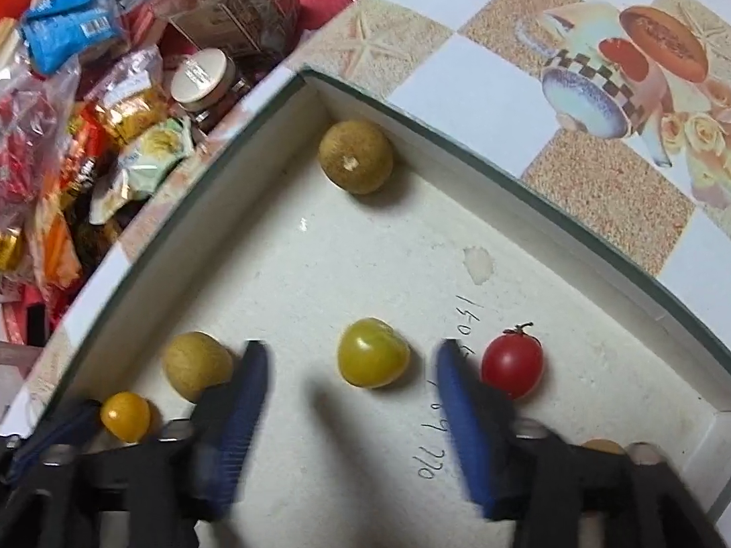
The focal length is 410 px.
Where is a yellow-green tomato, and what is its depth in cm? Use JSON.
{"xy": [373, 353], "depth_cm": 12.0}
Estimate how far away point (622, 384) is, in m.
0.11
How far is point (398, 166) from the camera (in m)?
0.16
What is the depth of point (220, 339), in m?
0.16
